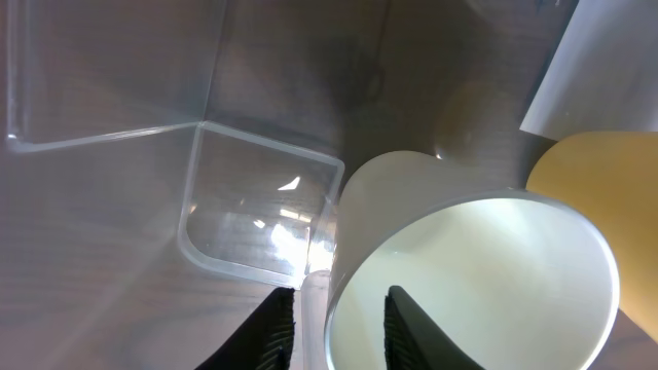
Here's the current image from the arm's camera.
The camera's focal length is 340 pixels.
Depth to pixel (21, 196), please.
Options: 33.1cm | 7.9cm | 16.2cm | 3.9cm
16.2cm
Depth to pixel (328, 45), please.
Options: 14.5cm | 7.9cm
14.5cm
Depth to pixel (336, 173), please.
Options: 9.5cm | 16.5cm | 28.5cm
16.5cm
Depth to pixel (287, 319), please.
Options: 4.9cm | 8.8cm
8.8cm
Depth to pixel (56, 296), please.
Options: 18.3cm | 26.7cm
18.3cm
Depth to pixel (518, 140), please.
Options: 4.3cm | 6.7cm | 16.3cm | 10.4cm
16.3cm
